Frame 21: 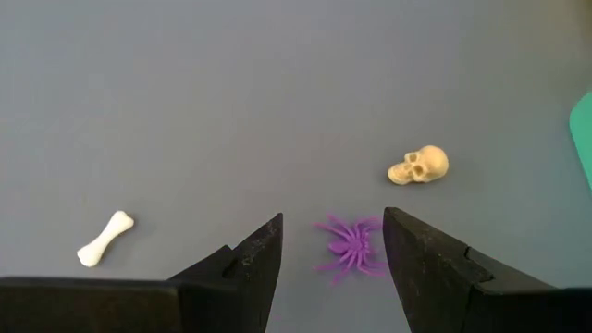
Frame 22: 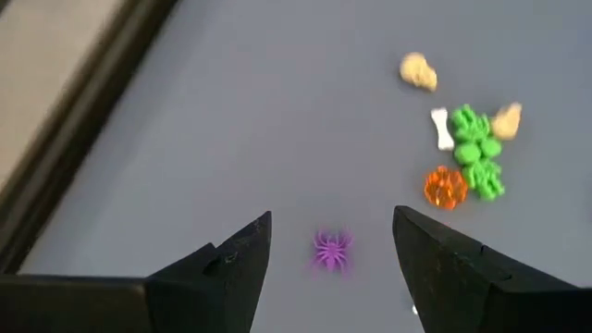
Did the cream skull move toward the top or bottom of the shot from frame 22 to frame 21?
bottom
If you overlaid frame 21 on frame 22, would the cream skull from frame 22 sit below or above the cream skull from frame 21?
above
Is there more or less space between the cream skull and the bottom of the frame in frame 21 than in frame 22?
less
